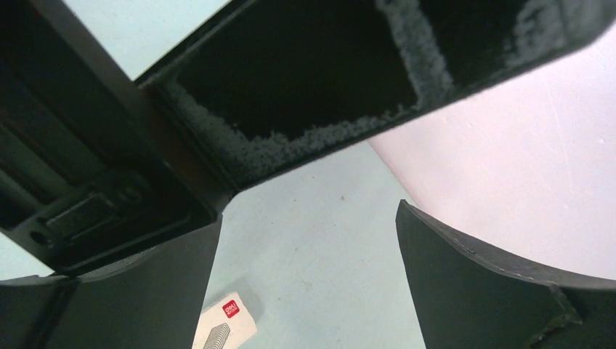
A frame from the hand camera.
which one is more distant the spot at (43, 150) or the spot at (387, 265) The spot at (387, 265).
Tell me how far it is between the spot at (348, 163) and the spot at (504, 331). Roughly is fine. Spell it out. Ten inches.
Which has the lower depth value, the spot at (504, 331) or the spot at (368, 267)? The spot at (504, 331).
Tell me the distance from the camera to the spot at (500, 202). Roughly is fine. Spell it out. Twelve inches.
What's the camera's distance to the spot at (348, 163)? Roughly is fine. Spell it out. Thirteen inches.
Let me know the depth of the spot at (224, 326). Roughly is fine. Spell it out. Seven inches.
